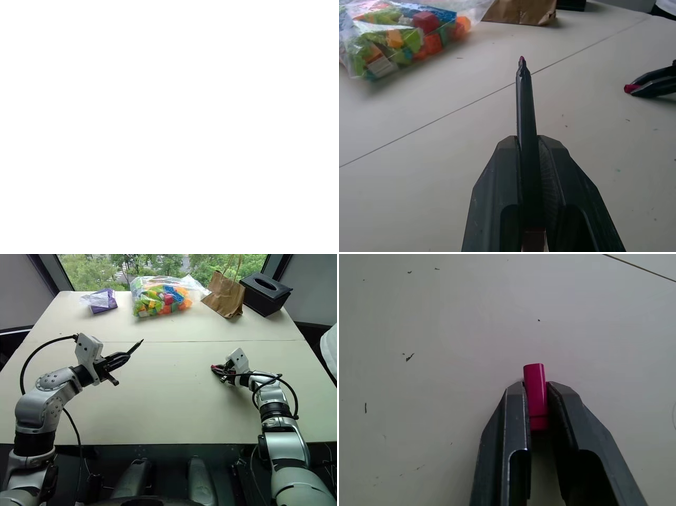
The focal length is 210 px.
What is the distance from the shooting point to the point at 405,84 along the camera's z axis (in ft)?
1.028

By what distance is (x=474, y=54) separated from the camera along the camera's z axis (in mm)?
381

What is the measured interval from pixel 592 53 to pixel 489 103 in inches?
9.32

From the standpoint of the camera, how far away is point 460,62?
361 millimetres

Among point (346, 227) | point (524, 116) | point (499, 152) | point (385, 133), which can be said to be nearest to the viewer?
point (499, 152)

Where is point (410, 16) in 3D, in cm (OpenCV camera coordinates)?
(-16.9, -19.2, 35.6)

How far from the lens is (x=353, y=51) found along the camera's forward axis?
28.6 centimetres

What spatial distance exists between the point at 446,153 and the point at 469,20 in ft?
1.109

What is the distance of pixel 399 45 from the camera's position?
32.2 cm

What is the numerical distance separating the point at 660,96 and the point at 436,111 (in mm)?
311

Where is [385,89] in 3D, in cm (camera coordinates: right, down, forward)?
(-18.3, -5.6, 30.5)

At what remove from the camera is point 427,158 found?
0.707 ft

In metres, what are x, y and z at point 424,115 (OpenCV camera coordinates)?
(-0.106, -0.014, 0.263)

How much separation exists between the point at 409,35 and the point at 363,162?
218 mm

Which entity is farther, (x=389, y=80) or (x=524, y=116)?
(x=389, y=80)

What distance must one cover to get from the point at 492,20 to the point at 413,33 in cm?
22.1

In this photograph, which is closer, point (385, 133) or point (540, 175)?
point (540, 175)

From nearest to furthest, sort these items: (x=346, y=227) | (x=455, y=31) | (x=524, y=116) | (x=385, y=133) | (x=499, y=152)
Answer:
(x=499, y=152) → (x=524, y=116) → (x=346, y=227) → (x=385, y=133) → (x=455, y=31)

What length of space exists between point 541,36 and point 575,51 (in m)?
0.088

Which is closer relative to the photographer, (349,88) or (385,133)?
(385,133)

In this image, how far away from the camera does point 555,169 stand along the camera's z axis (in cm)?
6.8

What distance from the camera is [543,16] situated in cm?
47.1

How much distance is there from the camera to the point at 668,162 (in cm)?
21.5
